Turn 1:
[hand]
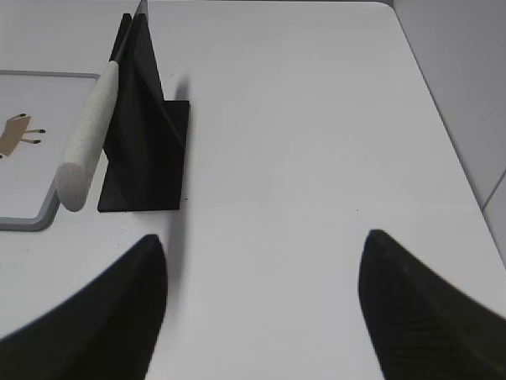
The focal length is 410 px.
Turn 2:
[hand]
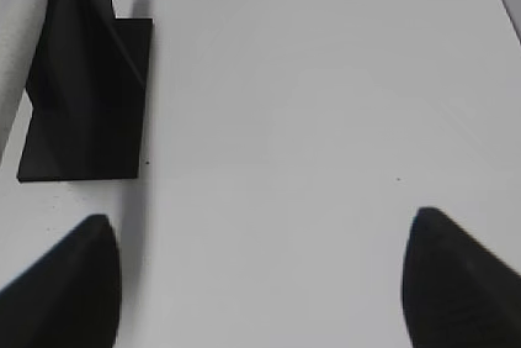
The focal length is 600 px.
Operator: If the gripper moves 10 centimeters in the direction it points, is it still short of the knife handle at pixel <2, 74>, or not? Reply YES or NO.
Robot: YES
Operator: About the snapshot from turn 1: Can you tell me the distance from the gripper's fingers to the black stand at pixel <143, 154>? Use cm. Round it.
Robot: Distance from the claw tips to the black stand at pixel <143, 154> is estimated at 29 centimeters.
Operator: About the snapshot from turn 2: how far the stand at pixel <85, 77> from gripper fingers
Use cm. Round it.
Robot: The Euclidean distance from the gripper fingertips to the stand at pixel <85, 77> is 30 centimeters.
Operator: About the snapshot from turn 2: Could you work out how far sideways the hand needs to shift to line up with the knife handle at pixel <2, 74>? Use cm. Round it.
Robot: The lateral shift required before the jaws line up with the knife handle at pixel <2, 74> is 11 centimeters to the left.
